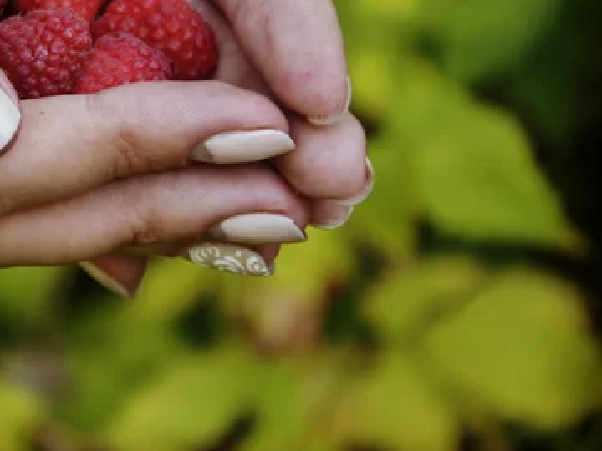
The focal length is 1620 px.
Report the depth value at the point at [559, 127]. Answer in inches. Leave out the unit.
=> 17.5
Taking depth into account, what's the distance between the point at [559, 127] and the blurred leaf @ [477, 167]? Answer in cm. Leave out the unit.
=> 6.2
